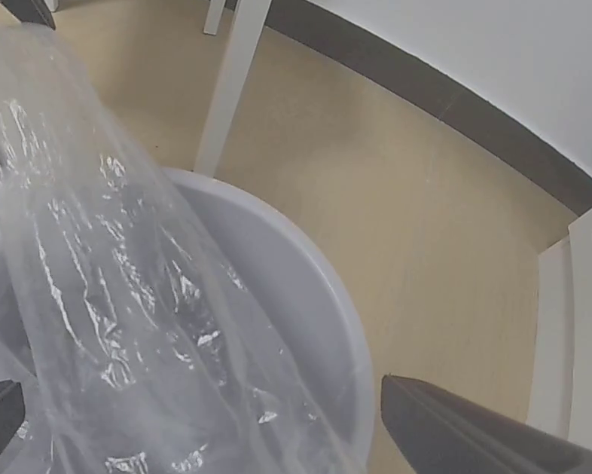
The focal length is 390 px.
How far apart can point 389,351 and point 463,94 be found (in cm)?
53.2

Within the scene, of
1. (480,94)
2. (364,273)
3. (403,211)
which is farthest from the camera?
(480,94)

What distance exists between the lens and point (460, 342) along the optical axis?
0.546m

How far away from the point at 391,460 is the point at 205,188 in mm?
392

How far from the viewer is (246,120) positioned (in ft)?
1.968

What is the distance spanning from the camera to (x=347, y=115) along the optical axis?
0.700 metres

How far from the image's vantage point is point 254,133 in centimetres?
59.4

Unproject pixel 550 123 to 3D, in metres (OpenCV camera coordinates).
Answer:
(0.518, -0.206, 0.716)

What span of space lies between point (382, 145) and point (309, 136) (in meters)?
0.145

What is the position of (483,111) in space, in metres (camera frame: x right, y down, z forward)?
(0.388, -0.239, 0.753)

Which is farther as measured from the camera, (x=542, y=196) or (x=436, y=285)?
(x=542, y=196)

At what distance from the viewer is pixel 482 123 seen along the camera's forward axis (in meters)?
0.772

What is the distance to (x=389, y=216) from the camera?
0.611 metres

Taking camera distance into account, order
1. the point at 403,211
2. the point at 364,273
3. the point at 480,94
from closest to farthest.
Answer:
the point at 364,273, the point at 403,211, the point at 480,94

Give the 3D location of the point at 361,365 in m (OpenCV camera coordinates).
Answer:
(0.035, 0.066, 0.204)

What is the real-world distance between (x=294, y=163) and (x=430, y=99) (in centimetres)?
37.7

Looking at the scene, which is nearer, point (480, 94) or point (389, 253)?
point (389, 253)

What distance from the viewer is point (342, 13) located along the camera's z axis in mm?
701

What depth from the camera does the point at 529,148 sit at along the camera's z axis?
0.772 meters

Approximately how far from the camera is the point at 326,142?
64.3 cm

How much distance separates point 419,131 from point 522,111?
0.705 ft

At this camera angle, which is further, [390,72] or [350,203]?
[390,72]

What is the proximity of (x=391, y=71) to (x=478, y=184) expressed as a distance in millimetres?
280
